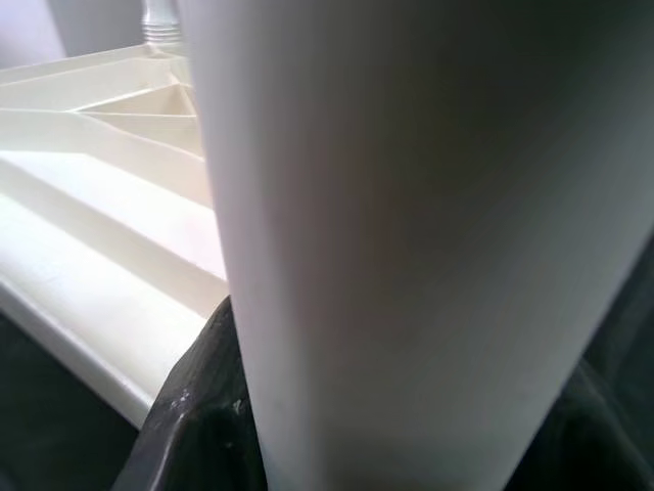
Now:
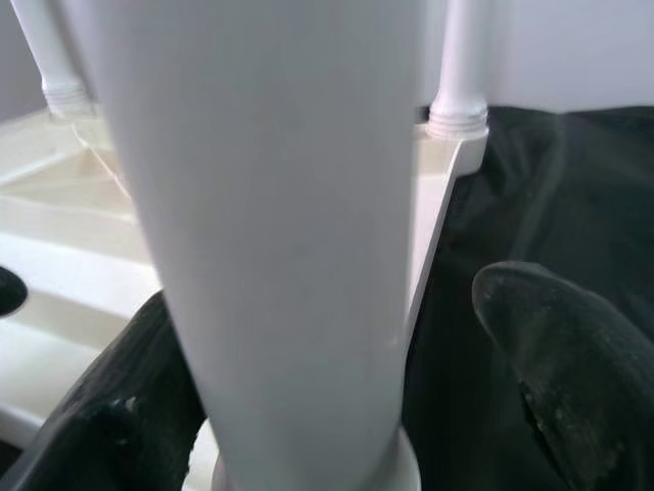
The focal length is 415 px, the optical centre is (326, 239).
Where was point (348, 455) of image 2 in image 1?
out of view
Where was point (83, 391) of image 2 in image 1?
on the gripper
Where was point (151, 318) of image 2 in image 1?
on the gripper
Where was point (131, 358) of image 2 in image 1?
on the gripper
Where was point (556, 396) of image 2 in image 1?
on the gripper
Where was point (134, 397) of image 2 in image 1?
on the gripper
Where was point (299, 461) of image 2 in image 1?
out of view
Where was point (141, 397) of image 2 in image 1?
on the gripper
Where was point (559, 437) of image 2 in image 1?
on the gripper
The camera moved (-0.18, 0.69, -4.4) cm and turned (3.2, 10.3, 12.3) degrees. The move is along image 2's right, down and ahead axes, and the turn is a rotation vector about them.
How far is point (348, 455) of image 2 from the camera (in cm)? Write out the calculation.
In image 1: out of view, so can't triangulate
Estimated depth ≈ 6.8 cm
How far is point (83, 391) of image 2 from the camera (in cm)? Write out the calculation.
In image 1: it moves with the camera, so can't triangulate
Estimated depth ≈ 5.7 cm
